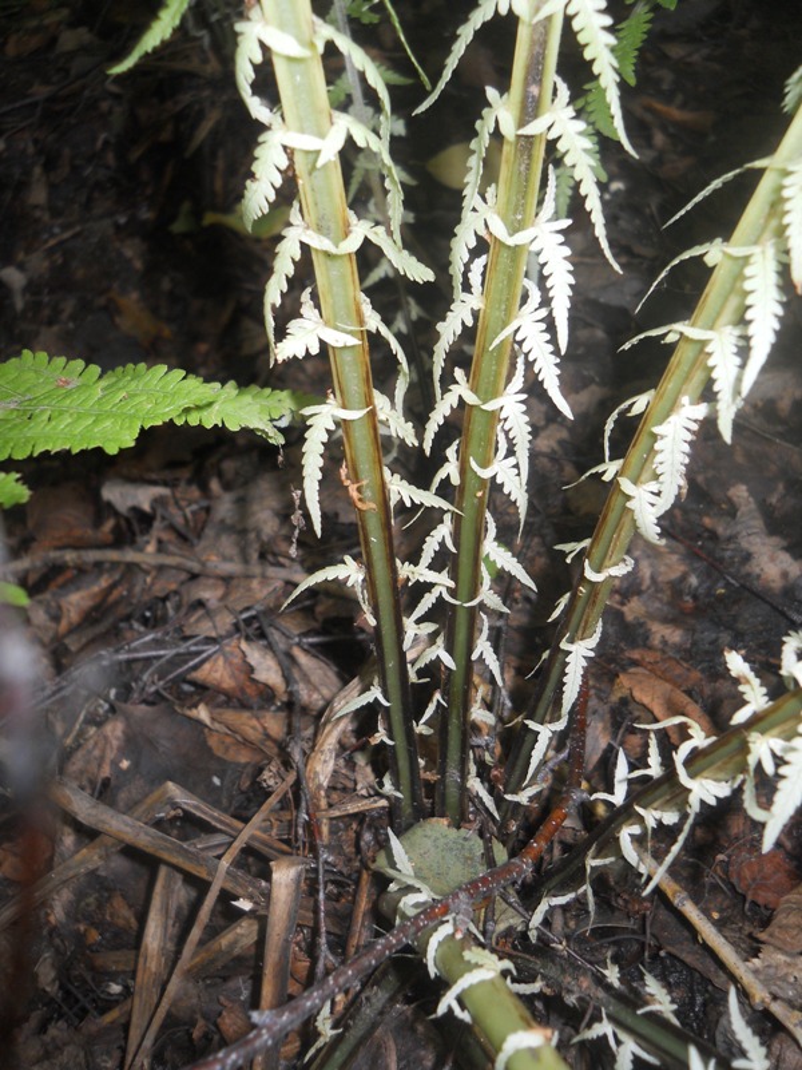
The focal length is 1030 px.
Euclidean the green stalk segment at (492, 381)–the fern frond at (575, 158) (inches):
2.9
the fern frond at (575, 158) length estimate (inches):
2.2
